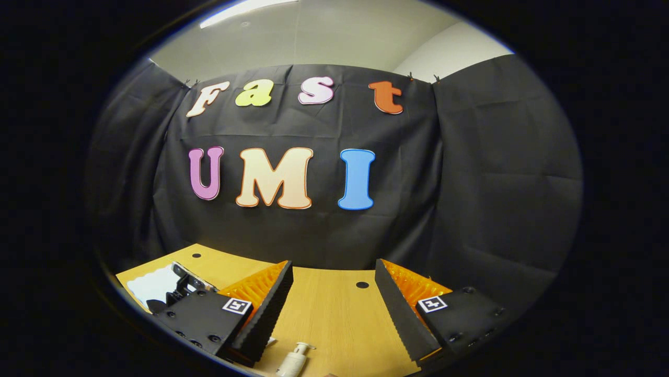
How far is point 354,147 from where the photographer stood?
813 millimetres

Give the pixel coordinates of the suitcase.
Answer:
[151,285]

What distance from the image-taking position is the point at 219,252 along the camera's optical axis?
0.755 m

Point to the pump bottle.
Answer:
(292, 361)

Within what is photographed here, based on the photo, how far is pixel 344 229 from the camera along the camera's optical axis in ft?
2.722

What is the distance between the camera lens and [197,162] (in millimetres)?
733

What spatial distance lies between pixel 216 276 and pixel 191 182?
637 mm

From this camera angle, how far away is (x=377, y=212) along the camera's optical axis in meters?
0.827

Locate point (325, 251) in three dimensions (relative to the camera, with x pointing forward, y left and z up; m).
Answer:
(0.818, 0.045, -0.341)

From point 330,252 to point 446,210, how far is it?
68.6 cm

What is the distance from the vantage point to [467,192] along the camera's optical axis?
640mm

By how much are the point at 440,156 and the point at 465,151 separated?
185 mm

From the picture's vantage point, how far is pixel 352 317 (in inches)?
16.27

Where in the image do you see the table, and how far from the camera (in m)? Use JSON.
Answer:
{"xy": [334, 314], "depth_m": 0.429}

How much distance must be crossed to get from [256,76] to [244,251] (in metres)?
1.295

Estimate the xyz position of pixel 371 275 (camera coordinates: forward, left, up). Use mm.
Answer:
(725, -185, -466)

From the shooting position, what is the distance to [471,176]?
0.620 meters
